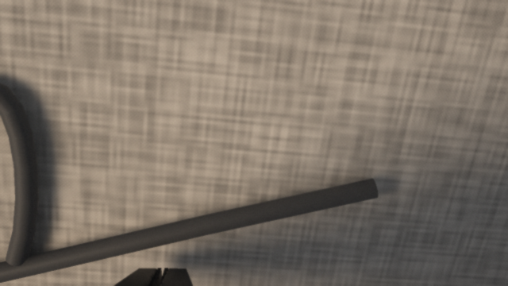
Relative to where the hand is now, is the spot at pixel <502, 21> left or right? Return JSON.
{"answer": "right"}
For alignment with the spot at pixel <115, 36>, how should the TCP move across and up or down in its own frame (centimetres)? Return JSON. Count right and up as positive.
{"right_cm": -0.8, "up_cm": 6.0}
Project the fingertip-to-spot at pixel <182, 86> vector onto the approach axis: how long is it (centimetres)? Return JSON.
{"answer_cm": 0.7}
